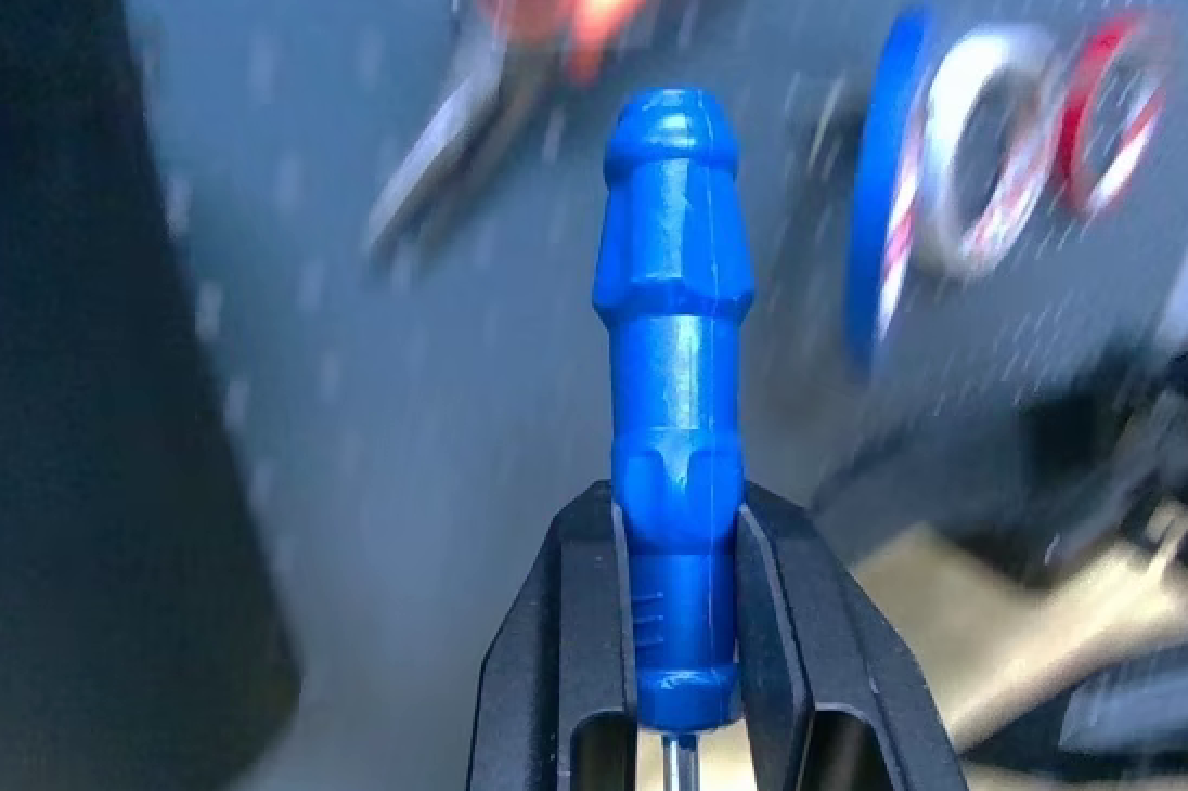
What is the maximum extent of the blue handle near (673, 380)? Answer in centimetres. Estimated 9.0 cm.
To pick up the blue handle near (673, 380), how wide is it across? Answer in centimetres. Around 1.7 cm, I'd say.
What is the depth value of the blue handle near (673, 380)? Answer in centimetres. Roughly 11.5 cm.
